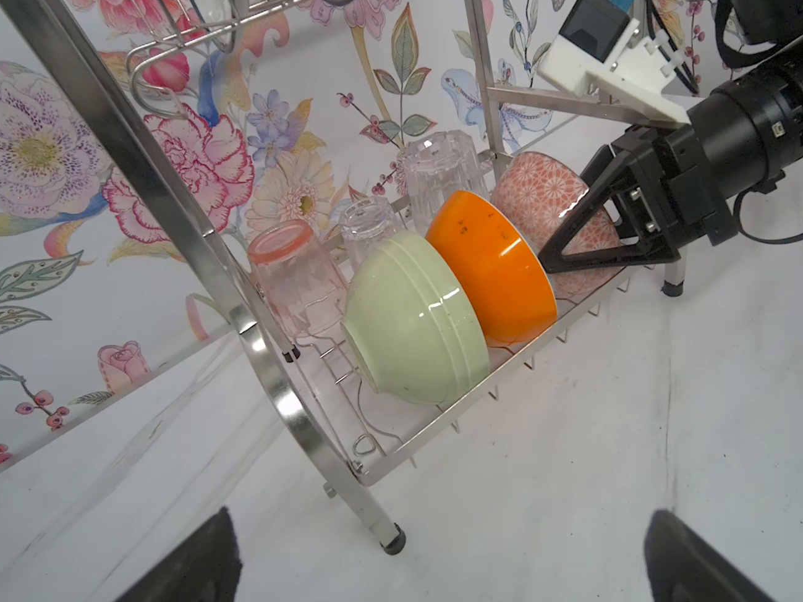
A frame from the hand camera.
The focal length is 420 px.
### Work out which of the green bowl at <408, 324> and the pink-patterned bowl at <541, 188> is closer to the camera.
green bowl

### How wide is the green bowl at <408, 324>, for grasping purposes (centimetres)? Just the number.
7.5

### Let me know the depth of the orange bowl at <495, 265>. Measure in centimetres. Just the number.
26.0

